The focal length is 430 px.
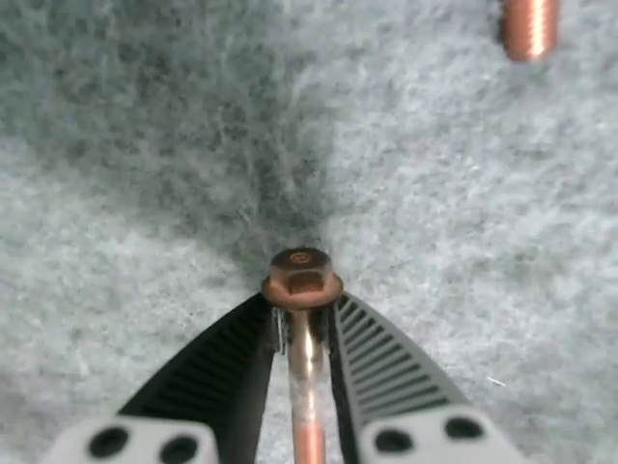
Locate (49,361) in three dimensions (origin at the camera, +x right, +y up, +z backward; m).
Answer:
(-0.095, -0.048, -0.160)

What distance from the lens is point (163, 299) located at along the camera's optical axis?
136 mm

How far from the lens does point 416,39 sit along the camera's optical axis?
88 millimetres

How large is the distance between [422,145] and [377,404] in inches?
2.25

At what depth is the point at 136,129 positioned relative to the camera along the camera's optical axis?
0.340ft

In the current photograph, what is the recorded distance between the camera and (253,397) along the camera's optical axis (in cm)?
9.6

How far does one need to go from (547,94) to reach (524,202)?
0.088 feet

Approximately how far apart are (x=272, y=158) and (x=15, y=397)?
0.16 metres

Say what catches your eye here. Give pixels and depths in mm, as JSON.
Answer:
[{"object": "held bolt", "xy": [302, 280], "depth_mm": 111}]

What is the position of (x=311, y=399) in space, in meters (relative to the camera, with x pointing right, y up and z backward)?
(0.001, -0.047, -0.121)

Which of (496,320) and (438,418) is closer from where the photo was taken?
(438,418)

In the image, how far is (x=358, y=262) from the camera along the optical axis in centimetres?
12.3

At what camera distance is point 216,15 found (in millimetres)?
88

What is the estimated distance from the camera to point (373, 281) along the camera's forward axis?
0.415ft

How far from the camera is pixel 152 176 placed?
11.1 centimetres

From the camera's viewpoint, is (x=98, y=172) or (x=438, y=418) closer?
(x=438, y=418)

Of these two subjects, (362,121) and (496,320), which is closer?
(362,121)

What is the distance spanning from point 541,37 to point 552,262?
0.06 m
